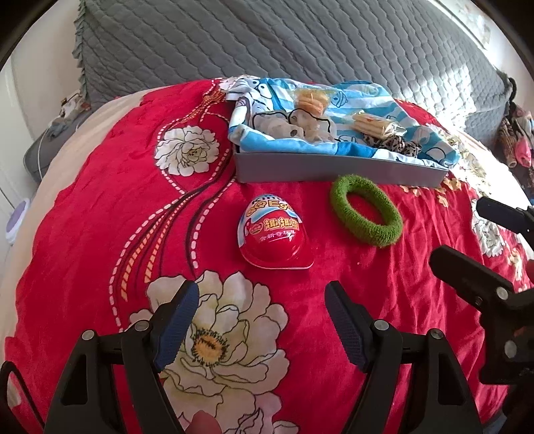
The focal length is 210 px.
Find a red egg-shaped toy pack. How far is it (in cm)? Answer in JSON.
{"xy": [274, 233], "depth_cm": 14.2}
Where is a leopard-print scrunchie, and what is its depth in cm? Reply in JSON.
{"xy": [396, 143], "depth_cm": 21.7}
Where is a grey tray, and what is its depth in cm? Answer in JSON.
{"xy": [333, 168], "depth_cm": 20.3}
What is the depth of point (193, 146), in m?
0.243
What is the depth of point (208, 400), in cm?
10.0
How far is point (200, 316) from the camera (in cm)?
13.9
